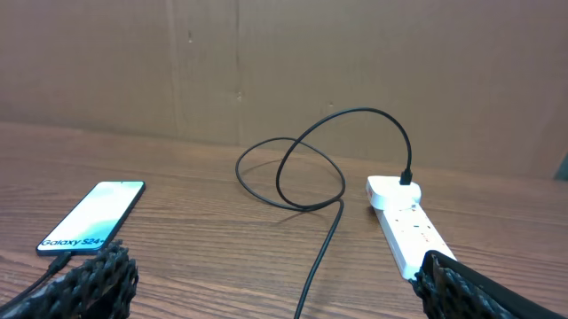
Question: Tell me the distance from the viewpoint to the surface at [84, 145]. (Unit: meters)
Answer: 0.609

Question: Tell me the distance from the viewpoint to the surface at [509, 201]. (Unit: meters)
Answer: 0.487

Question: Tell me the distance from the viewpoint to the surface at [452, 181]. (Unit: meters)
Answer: 0.547

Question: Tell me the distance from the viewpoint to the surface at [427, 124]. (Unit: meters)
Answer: 0.570

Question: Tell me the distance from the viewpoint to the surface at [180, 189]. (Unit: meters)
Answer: 0.474

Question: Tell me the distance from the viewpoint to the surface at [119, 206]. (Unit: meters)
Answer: 0.407

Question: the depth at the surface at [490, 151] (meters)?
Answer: 0.573

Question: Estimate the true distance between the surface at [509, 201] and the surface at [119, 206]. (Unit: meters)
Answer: 0.626

